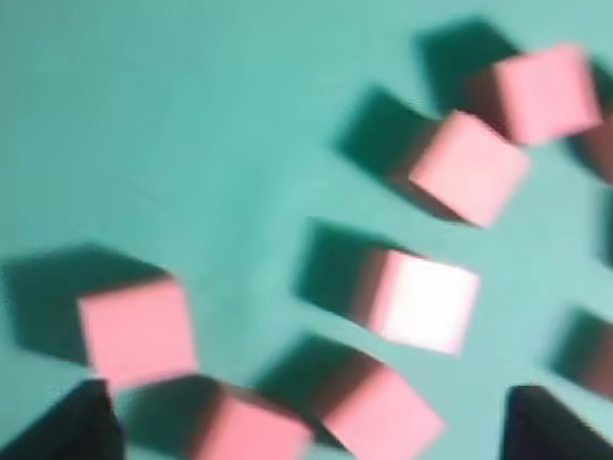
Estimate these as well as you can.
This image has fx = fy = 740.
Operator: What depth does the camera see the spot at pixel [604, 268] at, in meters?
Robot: 0.333 meters
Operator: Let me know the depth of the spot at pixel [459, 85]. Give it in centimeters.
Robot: 30.3 centimeters
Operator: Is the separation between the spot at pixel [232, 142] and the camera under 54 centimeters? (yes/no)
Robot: Yes
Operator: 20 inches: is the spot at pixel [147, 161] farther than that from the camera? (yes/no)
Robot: No
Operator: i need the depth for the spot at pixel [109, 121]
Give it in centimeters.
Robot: 26.7 centimeters
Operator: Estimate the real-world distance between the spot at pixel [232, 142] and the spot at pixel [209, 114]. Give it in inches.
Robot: 0.5 inches
